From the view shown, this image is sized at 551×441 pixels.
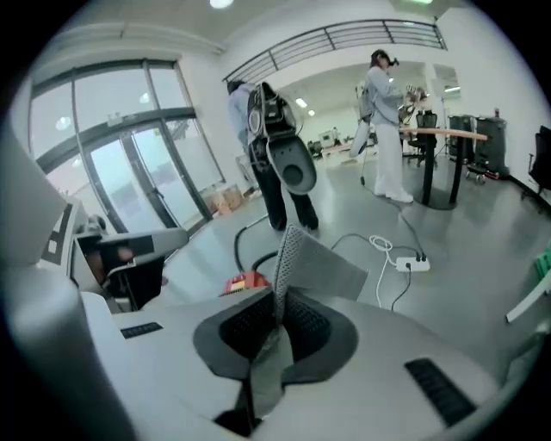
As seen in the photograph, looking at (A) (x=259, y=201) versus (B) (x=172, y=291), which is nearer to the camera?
(B) (x=172, y=291)

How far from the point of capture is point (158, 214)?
6.870 ft

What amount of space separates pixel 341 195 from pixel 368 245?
113.8 centimetres

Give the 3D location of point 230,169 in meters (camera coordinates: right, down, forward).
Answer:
(-1.480, -1.575, 3.589)

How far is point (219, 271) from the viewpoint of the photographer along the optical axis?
129.5 centimetres

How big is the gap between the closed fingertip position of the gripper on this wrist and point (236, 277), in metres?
0.576

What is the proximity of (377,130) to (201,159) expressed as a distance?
378.8 centimetres

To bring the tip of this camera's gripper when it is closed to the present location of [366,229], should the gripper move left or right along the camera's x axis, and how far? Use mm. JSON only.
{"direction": "right", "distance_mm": 810}

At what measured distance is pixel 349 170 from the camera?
2878 mm

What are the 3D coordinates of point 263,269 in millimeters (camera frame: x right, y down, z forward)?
(-141, 409, 1095)

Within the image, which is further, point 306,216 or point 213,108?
point 213,108

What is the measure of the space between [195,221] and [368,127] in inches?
145.08

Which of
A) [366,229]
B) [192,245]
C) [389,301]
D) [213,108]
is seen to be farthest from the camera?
[213,108]

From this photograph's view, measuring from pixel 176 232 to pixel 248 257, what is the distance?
1296 mm

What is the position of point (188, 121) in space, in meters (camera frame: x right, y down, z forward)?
(-2.475, -2.702, 2.563)

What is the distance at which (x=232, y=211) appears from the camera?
3185 mm

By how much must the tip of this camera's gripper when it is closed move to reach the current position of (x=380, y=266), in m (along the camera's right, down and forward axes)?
(0.698, 0.252, 0.634)

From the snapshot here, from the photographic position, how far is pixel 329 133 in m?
4.002

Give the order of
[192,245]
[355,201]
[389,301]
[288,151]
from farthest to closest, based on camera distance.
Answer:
[192,245] > [355,201] > [288,151] > [389,301]

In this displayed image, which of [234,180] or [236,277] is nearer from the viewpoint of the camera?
[236,277]

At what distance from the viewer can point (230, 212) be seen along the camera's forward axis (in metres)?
3.156

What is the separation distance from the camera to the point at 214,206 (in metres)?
3.289

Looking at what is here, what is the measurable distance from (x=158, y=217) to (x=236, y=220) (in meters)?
1.671

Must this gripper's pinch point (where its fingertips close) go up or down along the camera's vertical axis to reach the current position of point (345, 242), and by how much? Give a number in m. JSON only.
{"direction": "down", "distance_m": 0.122}

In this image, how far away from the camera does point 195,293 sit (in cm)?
110.0

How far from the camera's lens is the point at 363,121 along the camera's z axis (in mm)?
1081

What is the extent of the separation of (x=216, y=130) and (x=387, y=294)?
4.580 meters
